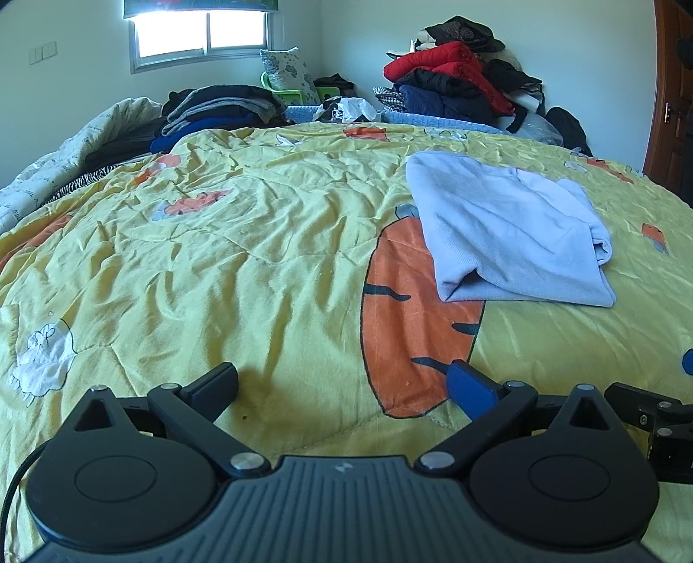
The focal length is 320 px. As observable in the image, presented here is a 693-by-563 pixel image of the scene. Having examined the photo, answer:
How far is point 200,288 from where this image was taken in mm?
195

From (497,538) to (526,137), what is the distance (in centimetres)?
182.4

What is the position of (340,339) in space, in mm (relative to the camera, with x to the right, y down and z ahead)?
(-1, 26, 165)

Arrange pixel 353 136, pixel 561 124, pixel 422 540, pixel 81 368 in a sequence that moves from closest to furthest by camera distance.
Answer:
1. pixel 422 540
2. pixel 81 368
3. pixel 353 136
4. pixel 561 124

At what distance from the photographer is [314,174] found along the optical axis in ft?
1.173

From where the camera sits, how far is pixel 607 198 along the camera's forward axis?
37.2 cm

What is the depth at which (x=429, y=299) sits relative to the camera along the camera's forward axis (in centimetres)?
18.6

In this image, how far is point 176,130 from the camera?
0.607 metres

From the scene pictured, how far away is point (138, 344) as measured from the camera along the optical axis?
156 millimetres

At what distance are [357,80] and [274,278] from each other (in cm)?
266.0

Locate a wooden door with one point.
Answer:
(671,95)

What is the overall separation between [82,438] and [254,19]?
268.7cm

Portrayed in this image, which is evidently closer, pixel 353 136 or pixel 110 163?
pixel 353 136

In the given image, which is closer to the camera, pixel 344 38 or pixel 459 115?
pixel 459 115

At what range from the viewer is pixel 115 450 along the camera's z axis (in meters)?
0.051

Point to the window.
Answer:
(199,30)

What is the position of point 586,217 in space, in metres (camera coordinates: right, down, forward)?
(0.199, -0.057, 0.205)

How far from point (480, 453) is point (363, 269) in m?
0.158

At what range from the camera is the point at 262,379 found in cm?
14.4
